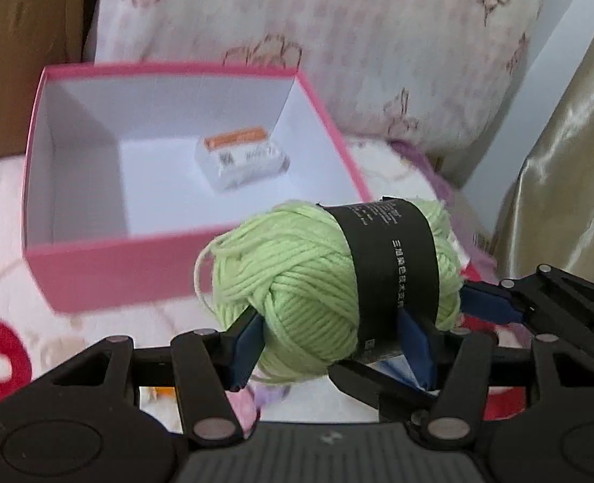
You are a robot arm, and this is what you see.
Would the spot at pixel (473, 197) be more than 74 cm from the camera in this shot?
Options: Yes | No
Yes
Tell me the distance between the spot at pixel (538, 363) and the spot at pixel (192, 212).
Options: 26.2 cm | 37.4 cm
37.4 cm
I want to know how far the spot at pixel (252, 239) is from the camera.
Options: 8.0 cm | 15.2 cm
15.2 cm
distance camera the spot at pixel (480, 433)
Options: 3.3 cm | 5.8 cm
5.8 cm
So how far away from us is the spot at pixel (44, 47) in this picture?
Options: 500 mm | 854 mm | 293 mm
293 mm
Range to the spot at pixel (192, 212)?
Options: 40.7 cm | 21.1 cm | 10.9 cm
40.7 cm
